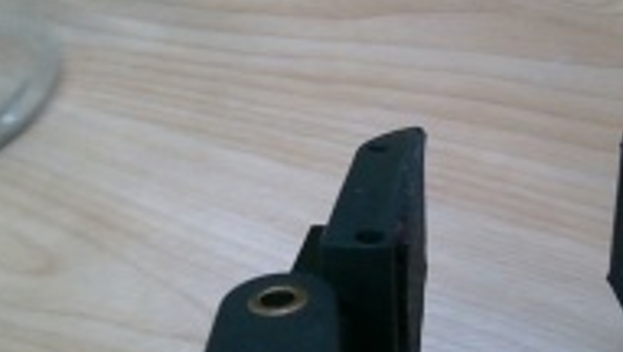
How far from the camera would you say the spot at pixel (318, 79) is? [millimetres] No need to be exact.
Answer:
210 millimeters
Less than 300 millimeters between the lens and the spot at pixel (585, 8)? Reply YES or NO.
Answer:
YES
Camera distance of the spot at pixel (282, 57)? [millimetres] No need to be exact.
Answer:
219 millimeters
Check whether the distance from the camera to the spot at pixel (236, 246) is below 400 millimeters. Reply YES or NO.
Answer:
YES
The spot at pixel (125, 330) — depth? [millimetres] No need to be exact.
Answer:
161 millimeters
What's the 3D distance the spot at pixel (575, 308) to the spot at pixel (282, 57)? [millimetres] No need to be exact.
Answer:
117 millimeters
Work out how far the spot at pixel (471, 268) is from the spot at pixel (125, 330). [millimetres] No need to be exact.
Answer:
75 millimeters
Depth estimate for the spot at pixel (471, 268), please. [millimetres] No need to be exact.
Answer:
158 millimeters
